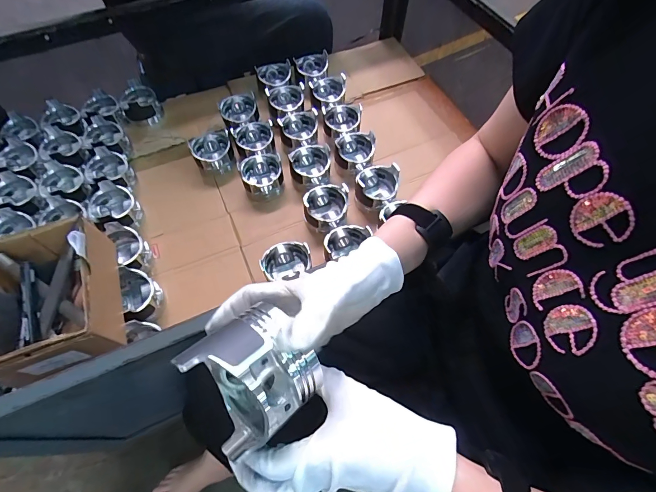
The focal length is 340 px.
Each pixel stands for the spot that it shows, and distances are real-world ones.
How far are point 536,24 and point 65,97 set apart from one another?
99.1 cm

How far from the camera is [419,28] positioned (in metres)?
0.99

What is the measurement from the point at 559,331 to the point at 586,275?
4.0 cm

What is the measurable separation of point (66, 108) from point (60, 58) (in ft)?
0.38

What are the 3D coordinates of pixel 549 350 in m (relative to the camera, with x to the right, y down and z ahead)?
(0.147, 0.070, 0.227)

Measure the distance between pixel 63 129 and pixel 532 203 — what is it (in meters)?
0.92

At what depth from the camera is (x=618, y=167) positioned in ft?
0.63

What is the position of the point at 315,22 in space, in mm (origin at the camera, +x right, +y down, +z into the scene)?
(-33, -576, 878)

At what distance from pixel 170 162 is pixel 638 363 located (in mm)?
848

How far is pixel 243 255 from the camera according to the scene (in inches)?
26.74

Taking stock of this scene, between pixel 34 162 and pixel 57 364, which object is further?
pixel 34 162

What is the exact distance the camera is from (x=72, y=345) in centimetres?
43.4

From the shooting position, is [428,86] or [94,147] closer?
[94,147]

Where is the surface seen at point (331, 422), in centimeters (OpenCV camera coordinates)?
(0.3, 13.1, 25.3)

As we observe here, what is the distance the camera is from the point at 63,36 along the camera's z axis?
2.285 feet

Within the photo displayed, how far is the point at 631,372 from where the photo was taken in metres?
0.18

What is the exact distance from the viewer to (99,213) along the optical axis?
0.67m

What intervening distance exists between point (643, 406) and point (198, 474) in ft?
2.60

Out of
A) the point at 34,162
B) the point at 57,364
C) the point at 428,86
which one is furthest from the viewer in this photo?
the point at 428,86

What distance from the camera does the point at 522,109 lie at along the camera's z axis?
30.6cm

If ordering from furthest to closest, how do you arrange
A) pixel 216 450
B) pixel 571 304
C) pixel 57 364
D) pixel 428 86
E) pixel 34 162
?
pixel 428 86, pixel 34 162, pixel 216 450, pixel 57 364, pixel 571 304

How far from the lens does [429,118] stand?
869 mm

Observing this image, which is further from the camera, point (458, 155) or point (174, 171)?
point (174, 171)
